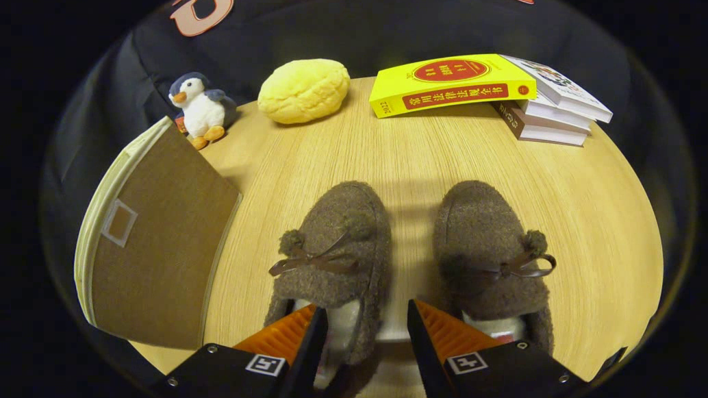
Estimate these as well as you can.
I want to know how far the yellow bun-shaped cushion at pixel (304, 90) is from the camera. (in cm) 31.2 centimeters.
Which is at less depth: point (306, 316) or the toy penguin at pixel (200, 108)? Point (306, 316).
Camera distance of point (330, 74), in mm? 308 millimeters.
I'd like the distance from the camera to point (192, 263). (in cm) 19.8 centimeters.
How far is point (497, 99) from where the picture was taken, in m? 0.250 meters.
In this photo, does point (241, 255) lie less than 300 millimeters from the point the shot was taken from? Yes.
